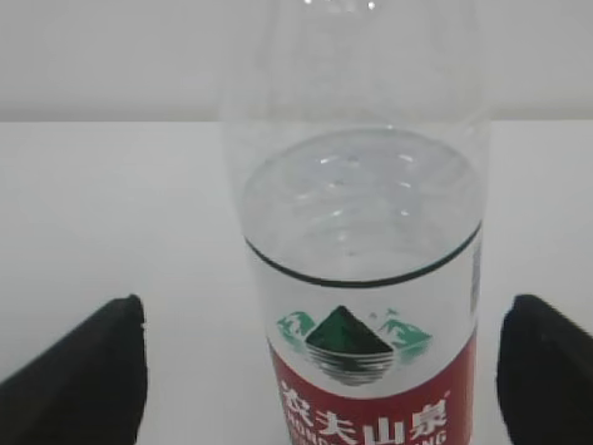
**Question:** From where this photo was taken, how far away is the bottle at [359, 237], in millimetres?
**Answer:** 137

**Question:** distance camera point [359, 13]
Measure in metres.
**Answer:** 0.387

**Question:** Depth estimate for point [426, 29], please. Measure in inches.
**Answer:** 15.1

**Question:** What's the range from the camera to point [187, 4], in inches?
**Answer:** 16.0

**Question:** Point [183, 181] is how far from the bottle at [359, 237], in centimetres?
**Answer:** 27.0

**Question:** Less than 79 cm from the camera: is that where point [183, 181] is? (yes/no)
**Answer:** yes

